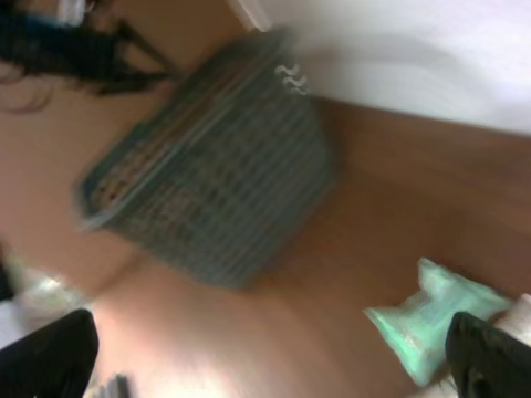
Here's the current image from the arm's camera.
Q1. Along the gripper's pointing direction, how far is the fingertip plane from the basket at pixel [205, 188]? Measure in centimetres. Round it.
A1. 38 centimetres

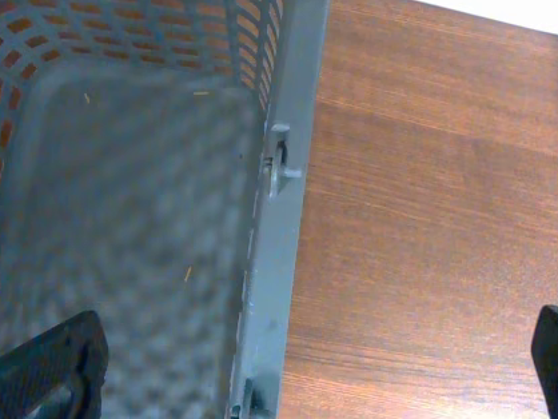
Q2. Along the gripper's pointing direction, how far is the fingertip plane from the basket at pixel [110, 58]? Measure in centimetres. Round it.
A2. 37 centimetres

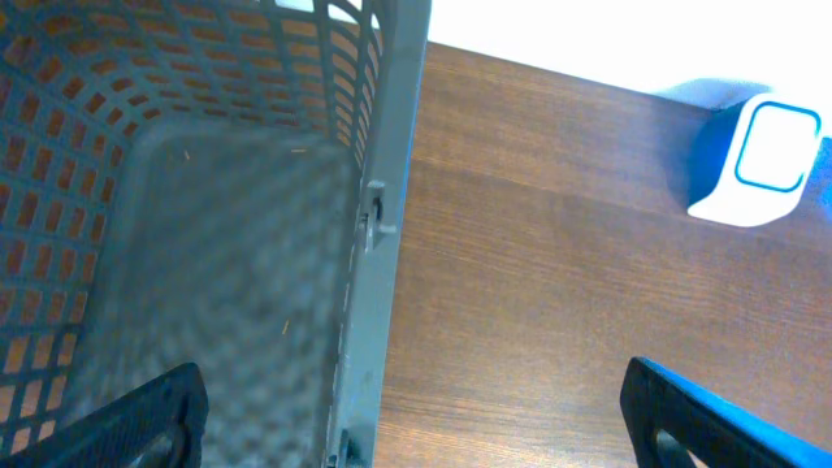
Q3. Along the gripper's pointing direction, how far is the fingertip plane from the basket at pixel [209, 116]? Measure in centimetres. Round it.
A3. 37 centimetres

